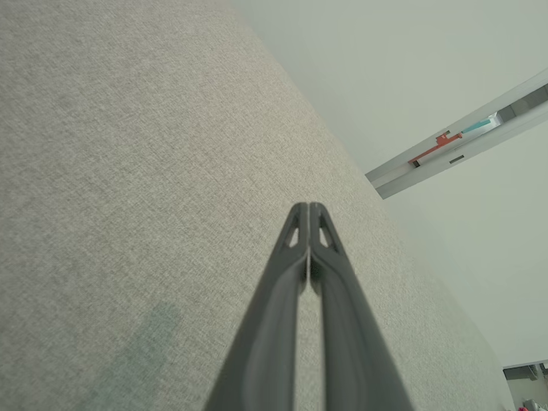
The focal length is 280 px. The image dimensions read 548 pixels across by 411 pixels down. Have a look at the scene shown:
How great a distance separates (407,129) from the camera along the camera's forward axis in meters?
0.662

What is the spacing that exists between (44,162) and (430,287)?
0.476 m

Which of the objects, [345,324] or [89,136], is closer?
[345,324]

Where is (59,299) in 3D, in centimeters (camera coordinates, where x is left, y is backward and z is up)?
(9.5, -12.9, -4.1)

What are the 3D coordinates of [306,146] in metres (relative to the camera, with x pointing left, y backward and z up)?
(-0.039, -0.326, 0.070)

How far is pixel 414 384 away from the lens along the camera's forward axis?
0.868ft

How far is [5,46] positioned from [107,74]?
50 mm

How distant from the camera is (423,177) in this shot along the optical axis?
0.720 metres

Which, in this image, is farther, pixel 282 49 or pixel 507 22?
pixel 282 49

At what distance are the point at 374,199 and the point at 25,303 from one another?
0.406 metres

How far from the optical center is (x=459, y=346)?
393mm

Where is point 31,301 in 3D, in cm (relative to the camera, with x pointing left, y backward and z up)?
(10.2, -12.3, -4.0)

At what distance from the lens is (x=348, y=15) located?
57.5 cm

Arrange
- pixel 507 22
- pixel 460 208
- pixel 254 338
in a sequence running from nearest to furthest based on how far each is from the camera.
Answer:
pixel 254 338 < pixel 507 22 < pixel 460 208

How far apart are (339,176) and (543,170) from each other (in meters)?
0.626

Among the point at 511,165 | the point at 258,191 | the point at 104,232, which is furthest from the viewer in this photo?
the point at 511,165

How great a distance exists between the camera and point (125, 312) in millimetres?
143

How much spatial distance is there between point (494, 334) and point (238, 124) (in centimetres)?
119.7

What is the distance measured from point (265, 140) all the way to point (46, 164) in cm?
17.2

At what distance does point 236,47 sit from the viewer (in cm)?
32.5

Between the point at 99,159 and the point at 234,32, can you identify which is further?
the point at 234,32

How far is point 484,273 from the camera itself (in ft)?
2.651

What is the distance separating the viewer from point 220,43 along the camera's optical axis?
302 mm
